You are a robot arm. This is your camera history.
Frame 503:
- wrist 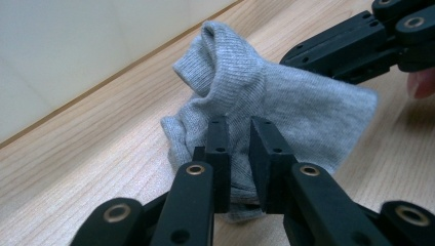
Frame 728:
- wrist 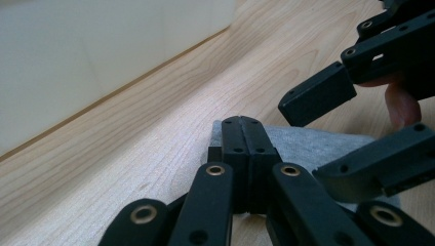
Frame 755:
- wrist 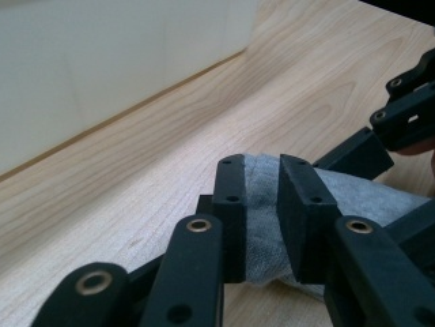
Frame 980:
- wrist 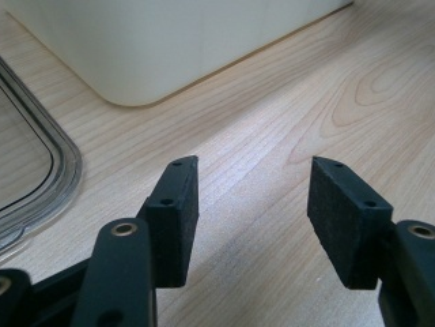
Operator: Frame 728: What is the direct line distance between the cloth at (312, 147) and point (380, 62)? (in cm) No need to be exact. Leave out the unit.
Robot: 6
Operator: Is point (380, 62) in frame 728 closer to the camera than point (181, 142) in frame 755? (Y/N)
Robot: Y
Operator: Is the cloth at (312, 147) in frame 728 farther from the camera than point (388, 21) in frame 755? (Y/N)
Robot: N
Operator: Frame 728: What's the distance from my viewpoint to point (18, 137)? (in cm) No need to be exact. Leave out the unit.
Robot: 12
